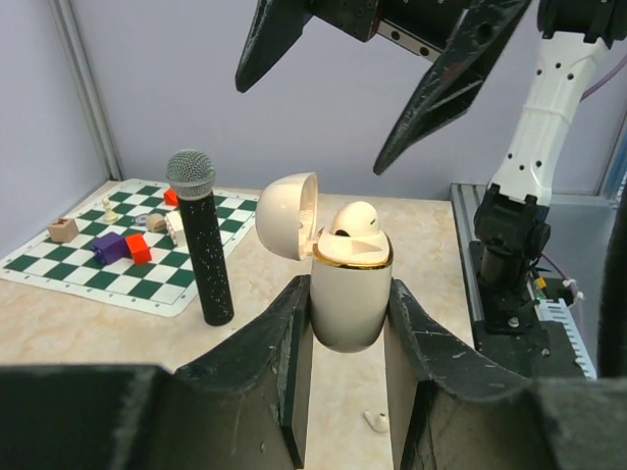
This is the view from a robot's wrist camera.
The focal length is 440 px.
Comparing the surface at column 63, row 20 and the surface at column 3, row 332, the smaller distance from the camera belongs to the surface at column 3, row 332.
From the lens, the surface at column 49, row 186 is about 0.83 m away.
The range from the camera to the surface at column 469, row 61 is 0.21 m.
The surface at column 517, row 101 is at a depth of 0.77 m.
